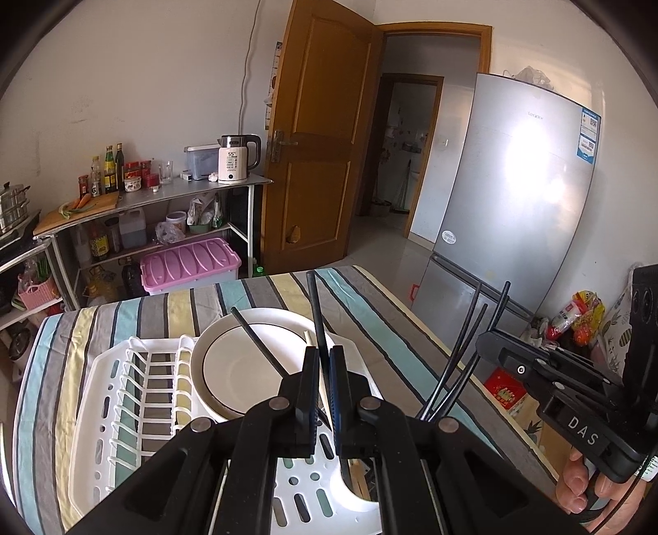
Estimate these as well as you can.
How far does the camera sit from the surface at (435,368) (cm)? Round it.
It's roughly 36 cm from the lens.
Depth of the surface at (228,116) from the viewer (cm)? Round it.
It's 119 cm away.
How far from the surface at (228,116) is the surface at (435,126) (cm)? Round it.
It's about 211 cm.
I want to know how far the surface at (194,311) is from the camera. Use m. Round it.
About 0.38 m from the camera.
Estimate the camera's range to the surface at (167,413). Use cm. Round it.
About 23 cm.
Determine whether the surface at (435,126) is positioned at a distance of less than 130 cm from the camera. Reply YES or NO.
NO
